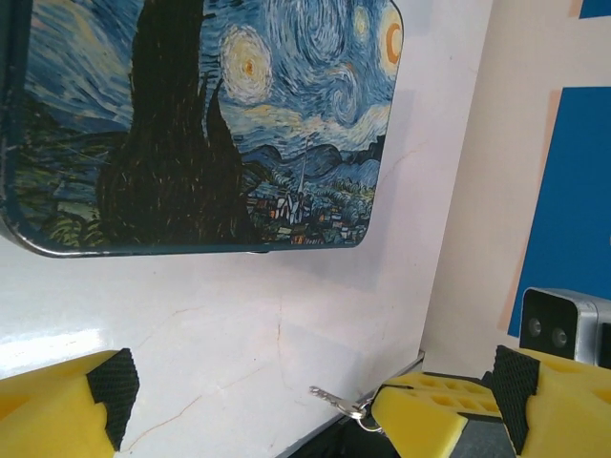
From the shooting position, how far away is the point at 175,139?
103 millimetres

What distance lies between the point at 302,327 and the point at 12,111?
0.276m

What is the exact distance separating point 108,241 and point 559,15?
2.589 feet

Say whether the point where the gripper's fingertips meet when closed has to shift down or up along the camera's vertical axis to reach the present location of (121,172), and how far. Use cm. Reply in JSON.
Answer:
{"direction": "up", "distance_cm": 4.9}

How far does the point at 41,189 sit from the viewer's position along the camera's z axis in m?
0.079

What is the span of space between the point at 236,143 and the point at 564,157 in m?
0.655

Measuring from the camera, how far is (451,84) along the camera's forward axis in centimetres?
52.8

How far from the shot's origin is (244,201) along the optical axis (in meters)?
0.129

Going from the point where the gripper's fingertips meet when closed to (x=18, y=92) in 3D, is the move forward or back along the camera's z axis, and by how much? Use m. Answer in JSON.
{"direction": "back", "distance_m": 0.021}

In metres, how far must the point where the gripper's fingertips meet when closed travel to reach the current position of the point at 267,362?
0.210

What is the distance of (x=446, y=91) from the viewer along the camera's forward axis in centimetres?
51.4

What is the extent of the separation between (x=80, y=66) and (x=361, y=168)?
0.139 metres

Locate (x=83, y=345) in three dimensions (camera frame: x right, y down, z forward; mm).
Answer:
(-101, 53, 168)

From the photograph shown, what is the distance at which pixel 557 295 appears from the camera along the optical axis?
0.625 feet

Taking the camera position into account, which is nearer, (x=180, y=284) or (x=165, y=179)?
(x=165, y=179)

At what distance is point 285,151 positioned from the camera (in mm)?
142

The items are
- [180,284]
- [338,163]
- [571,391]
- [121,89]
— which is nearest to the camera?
[571,391]

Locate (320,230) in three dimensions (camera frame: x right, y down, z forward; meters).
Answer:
(0.007, 0.001, 0.173)

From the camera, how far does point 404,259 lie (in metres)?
0.503

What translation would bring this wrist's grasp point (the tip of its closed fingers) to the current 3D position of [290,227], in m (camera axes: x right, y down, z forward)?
(-0.008, -0.035, 0.061)

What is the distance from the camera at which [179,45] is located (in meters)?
0.098

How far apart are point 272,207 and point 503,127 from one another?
64.1 cm

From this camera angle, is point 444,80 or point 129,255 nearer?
point 129,255

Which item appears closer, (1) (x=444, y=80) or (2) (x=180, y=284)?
(2) (x=180, y=284)

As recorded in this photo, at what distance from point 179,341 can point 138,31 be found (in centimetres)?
17.1

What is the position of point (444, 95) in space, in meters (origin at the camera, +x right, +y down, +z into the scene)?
(0.191, -0.183, 0.515)

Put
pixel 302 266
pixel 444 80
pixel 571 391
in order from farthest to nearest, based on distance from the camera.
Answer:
pixel 444 80 > pixel 302 266 > pixel 571 391
